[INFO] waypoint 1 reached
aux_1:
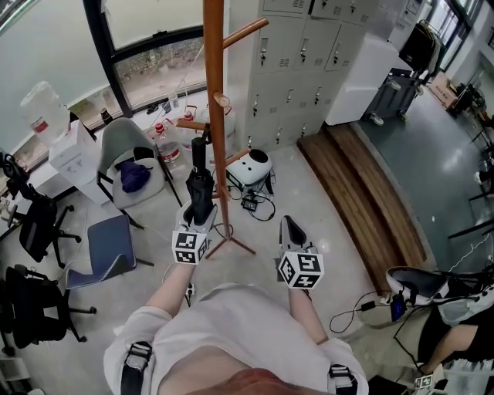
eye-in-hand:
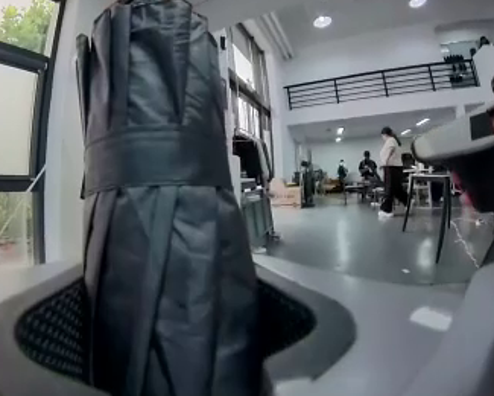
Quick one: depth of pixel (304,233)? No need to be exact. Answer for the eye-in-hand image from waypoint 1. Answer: 3.5 m
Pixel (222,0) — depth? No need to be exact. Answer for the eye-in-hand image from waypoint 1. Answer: 1.7 m
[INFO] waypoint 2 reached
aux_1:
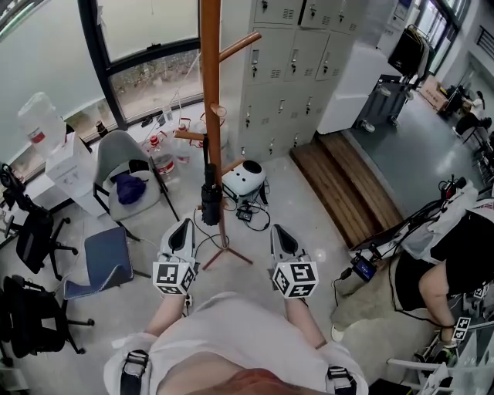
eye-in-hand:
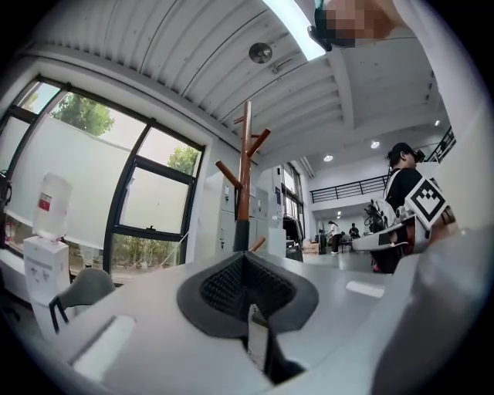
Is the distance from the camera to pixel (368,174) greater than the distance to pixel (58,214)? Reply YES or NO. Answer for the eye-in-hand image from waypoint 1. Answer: YES
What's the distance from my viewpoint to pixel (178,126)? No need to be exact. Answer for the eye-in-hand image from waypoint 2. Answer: 1.4 m
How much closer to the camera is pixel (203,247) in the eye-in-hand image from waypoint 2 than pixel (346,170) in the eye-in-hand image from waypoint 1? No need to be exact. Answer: 6.5 m
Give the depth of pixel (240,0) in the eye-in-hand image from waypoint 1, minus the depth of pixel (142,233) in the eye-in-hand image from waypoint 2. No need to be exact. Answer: 0.6 m
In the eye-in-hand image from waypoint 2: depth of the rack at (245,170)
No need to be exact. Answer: 0.3 m
